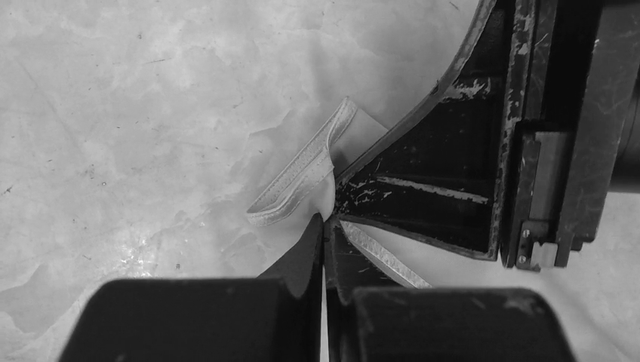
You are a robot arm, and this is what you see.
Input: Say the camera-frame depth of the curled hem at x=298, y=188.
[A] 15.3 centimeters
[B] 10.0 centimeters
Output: A
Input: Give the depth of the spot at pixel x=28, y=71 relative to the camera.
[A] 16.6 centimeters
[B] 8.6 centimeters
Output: A
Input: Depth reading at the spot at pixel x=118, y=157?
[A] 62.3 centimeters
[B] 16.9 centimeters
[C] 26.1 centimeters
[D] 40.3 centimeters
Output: B
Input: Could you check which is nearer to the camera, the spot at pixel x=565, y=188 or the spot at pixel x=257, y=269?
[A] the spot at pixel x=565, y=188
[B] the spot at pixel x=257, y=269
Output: A
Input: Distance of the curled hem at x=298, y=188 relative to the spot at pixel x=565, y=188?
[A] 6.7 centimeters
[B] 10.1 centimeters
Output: B
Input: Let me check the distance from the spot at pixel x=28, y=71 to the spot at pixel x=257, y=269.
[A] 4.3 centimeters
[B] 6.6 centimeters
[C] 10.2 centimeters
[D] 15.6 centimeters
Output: D
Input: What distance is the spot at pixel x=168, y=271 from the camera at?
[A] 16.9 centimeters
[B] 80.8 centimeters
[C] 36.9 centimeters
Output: A
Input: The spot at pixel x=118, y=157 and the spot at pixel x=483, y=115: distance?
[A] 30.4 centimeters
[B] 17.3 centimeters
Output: B
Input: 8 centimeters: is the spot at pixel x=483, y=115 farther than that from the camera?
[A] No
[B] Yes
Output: B
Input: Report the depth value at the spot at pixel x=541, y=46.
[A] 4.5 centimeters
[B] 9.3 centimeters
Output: B
